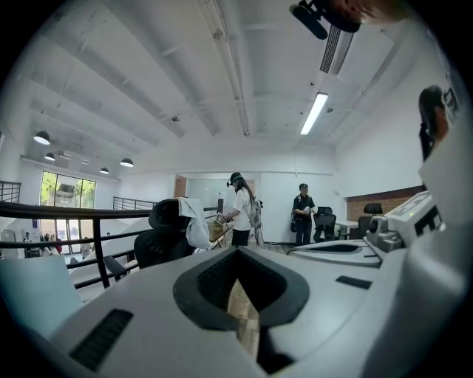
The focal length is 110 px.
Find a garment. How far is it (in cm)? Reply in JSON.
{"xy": [242, 204], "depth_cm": 151.4}
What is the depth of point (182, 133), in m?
3.817
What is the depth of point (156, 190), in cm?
431.0
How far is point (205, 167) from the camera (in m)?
3.768
